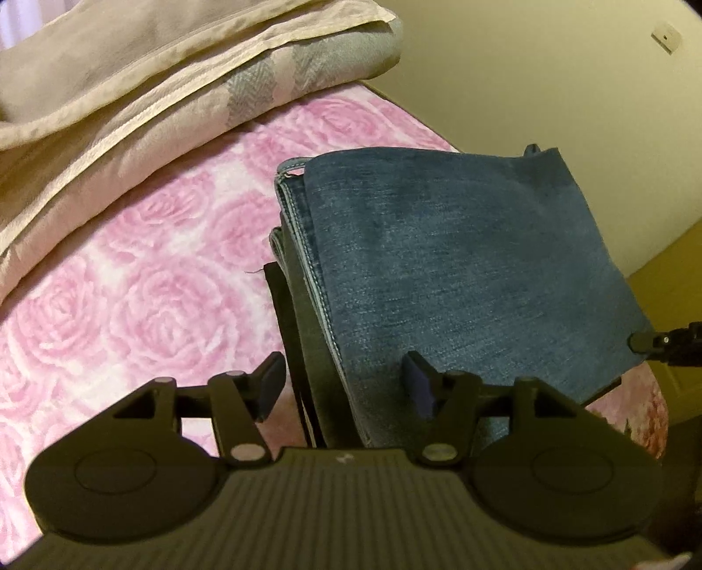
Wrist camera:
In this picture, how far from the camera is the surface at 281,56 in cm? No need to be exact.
30 centimetres

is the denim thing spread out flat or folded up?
it's folded up.

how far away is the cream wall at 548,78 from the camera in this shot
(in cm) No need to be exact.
79 centimetres

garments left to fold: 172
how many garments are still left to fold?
172 garments

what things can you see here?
there's a stack of dark clothes, a rose-patterned bed cover, some beige bedding, a wall and a black gripper.

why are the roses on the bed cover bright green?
they aren't, they're pink

